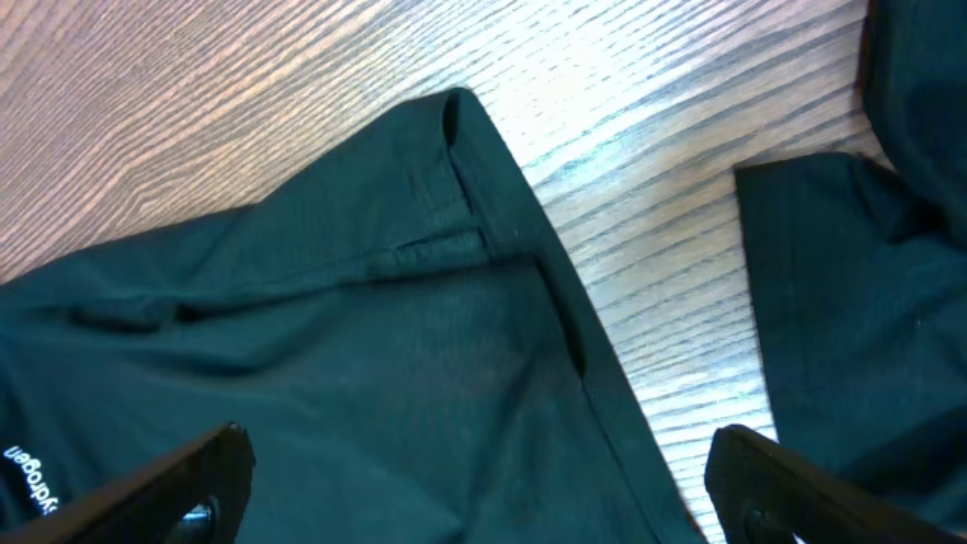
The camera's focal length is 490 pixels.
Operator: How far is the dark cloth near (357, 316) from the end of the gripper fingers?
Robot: about 17.8 centimetres
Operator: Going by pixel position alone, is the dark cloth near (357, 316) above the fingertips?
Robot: yes
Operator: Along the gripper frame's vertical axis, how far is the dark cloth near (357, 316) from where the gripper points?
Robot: down by 6.0 centimetres
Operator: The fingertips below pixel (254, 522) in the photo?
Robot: no
